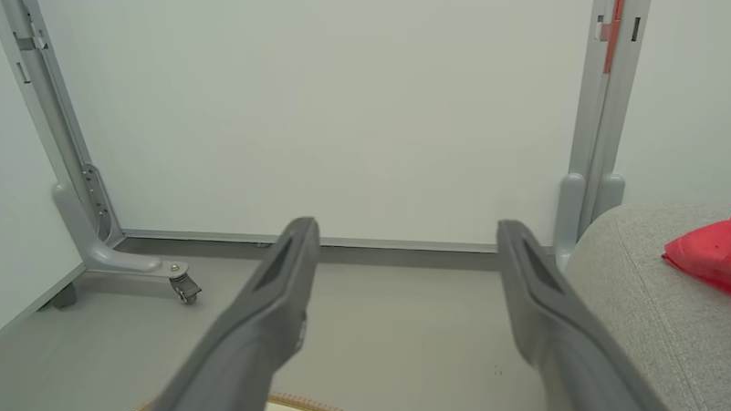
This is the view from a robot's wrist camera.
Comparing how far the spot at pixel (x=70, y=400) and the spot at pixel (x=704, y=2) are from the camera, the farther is the spot at pixel (x=70, y=400).
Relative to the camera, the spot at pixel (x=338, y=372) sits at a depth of 0.72 metres.
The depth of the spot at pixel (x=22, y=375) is 0.78 metres.
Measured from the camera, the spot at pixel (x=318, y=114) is 0.81 metres away.
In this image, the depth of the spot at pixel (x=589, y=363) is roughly 0.07 metres.
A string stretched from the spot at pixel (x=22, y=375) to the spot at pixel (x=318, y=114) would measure 0.68 metres.
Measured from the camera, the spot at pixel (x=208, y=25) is 0.77 metres away.
